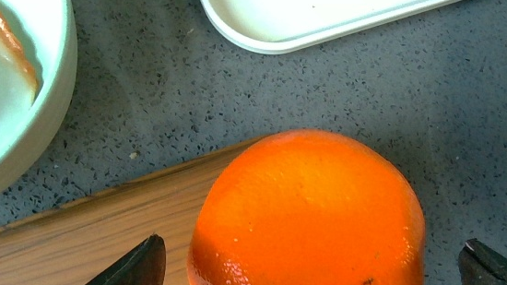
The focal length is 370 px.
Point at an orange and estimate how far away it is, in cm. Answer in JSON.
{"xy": [306, 263], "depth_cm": 8.9}
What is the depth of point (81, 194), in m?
0.155
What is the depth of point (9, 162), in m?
0.106
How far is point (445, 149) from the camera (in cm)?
19.1
